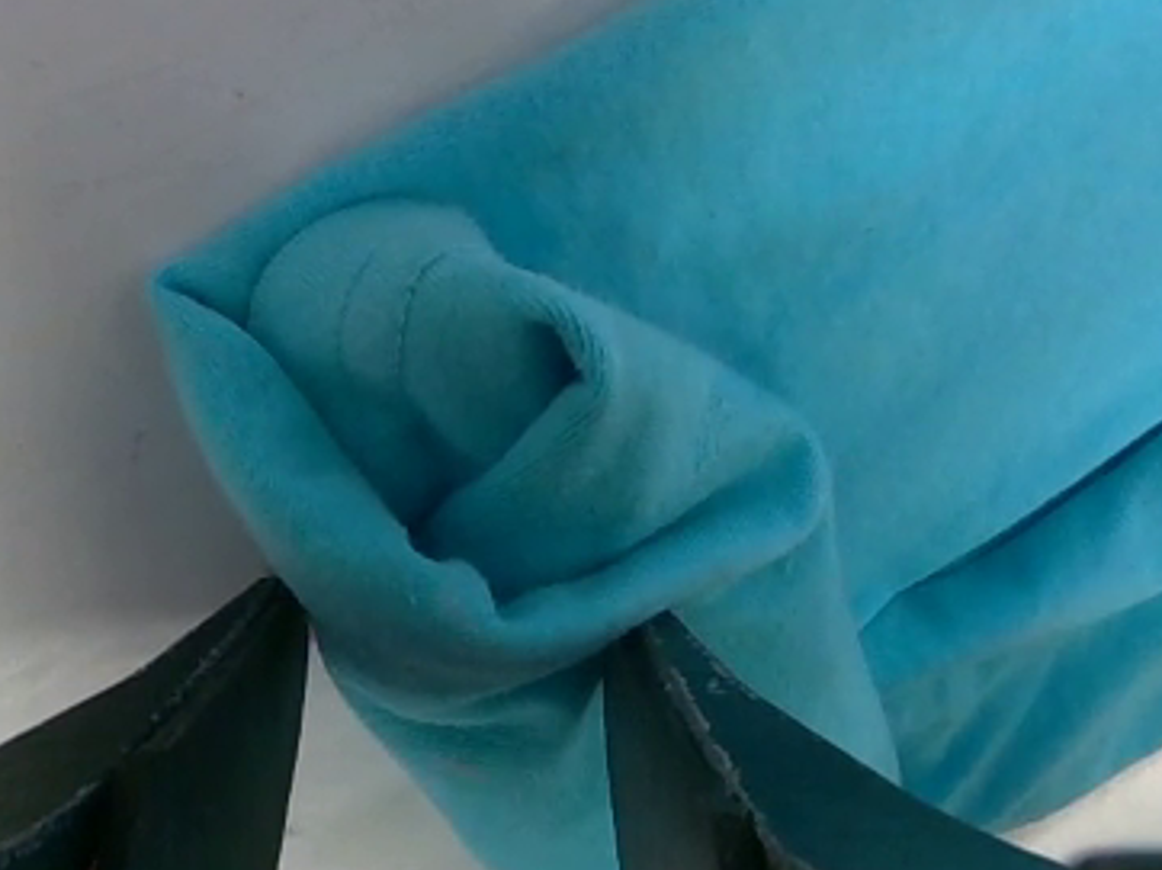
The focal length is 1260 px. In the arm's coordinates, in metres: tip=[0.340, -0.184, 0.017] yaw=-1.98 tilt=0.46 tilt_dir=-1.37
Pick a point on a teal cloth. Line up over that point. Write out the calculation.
Teal cloth: pixel (987, 306)
Where the gripper would land: (449, 606)
Gap right in the picture ≈ 0.077 m
Gap up in the picture ≈ 0.023 m
Picture right, in the arm's axes = (cos(yaw), sin(yaw)) = (cos(-1.98), sin(-1.98)) = (-0.398, -0.917)
Picture up, in the arm's axes = (-sin(yaw), cos(yaw)) = (0.917, -0.398)
Move = gap right * picture right + gap up * picture up = 0.077 * (-0.398, -0.917) + 0.023 * (0.917, -0.398) = (-0.010, -0.080) m
New position = tip + move = (0.340, -0.184) + (-0.010, -0.080) = (0.330, -0.264) m
Distance to move = sqrt((-0.010)^2 + (-0.080)^2) = 0.081 m
Lined up before moving (within 0.02 m)? 0.081 >= 0.02, so no
